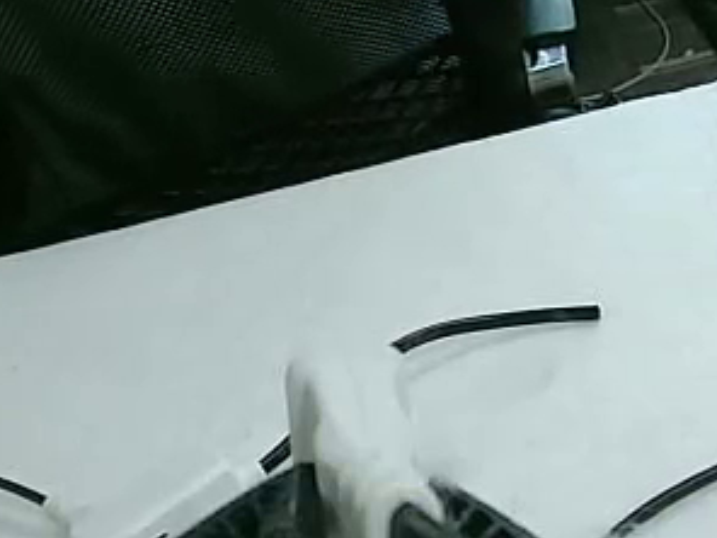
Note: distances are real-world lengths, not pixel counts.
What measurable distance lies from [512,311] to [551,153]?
0.303 ft

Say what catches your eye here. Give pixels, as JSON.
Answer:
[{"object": "white black-corded plug", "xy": [342, 413]}]

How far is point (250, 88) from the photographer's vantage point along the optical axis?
0.706m

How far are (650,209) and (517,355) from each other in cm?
8.2

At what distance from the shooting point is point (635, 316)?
346 mm

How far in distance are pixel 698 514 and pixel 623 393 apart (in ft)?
0.164

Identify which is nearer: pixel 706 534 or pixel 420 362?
pixel 706 534

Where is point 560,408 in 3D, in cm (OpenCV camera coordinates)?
(6.1, 4.2, 32.4)

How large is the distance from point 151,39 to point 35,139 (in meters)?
0.114

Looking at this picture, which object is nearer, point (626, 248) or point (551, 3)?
point (626, 248)

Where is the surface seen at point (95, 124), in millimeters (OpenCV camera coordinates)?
(-167, -91, 717)

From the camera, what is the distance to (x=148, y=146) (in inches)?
28.69

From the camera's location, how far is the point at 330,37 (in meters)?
0.689

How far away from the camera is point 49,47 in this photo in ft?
2.214

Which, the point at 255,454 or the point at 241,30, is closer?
the point at 255,454

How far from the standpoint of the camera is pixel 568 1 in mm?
773

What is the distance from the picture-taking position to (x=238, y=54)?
0.689 meters

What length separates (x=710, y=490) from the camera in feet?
0.939
